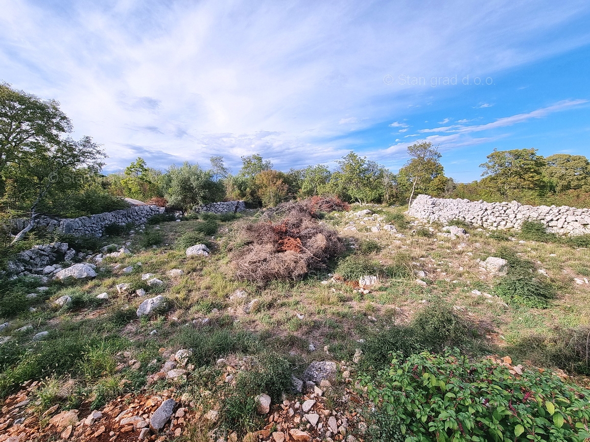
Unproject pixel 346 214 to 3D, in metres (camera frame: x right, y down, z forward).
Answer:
(3.44, -0.43, 14.34)

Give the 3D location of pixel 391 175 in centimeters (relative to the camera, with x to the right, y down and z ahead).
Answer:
(794, -376, 1766)

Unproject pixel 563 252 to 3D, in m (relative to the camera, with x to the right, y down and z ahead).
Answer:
(8.31, 0.99, 6.64)

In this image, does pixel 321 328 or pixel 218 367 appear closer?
pixel 218 367

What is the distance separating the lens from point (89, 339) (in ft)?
11.0

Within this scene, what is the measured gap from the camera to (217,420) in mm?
2176

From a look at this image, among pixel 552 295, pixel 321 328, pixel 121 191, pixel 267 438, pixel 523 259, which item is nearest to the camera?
pixel 267 438

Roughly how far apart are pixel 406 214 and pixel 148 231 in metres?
14.6

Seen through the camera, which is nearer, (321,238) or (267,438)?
(267,438)

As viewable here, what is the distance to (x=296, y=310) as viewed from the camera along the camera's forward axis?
178 inches

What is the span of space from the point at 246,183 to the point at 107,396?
63.4 feet

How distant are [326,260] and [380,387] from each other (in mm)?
4220

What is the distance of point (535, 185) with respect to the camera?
492 inches

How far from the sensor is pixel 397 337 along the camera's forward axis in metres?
3.12

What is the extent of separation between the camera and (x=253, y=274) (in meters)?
5.51

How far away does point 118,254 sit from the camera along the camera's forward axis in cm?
708

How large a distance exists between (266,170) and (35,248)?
17.0 meters

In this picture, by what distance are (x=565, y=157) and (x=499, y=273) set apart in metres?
21.0

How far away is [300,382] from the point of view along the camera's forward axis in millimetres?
2654

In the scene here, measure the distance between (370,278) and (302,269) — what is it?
5.84 ft

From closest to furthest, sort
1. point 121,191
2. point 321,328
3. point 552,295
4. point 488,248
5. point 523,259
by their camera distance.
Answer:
1. point 321,328
2. point 552,295
3. point 523,259
4. point 488,248
5. point 121,191

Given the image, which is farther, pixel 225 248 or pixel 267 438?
pixel 225 248

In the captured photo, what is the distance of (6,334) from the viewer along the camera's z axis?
350 cm
